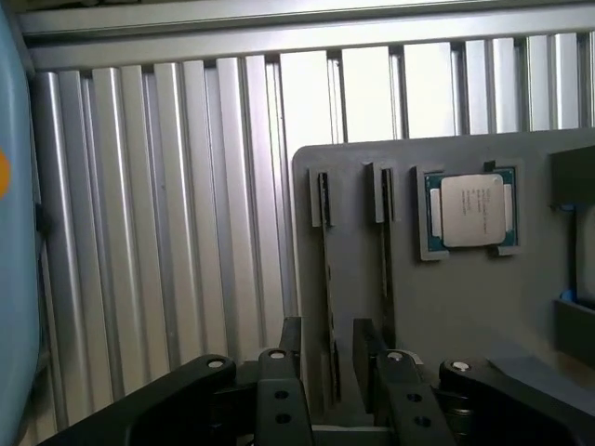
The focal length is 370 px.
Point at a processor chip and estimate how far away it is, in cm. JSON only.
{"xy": [474, 213], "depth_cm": 21.5}
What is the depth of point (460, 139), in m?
0.228
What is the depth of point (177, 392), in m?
0.087
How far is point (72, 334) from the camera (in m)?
0.242
